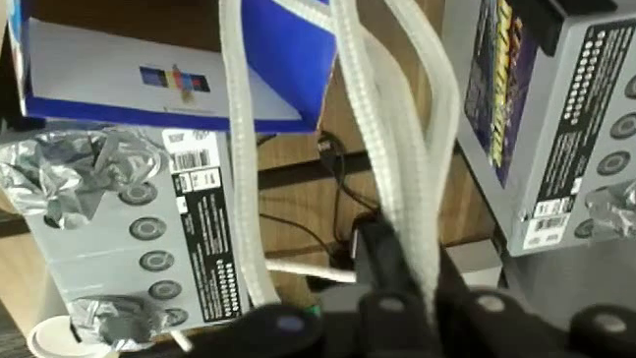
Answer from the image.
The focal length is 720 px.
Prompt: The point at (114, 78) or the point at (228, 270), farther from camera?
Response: the point at (228, 270)

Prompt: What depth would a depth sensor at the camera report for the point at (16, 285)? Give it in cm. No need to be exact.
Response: about 82 cm

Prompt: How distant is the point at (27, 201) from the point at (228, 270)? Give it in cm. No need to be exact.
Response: about 16 cm

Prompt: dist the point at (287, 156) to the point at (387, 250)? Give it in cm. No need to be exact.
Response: about 62 cm

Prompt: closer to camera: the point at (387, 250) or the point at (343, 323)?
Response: the point at (343, 323)

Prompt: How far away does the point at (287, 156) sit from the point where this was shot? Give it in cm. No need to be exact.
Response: about 77 cm

